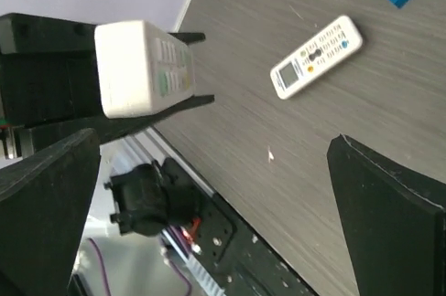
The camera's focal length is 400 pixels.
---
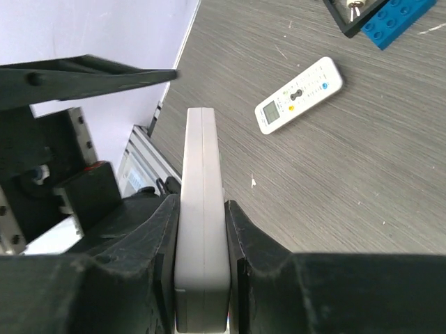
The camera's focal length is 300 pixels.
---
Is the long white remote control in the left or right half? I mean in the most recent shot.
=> right
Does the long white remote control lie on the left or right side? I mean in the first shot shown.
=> right
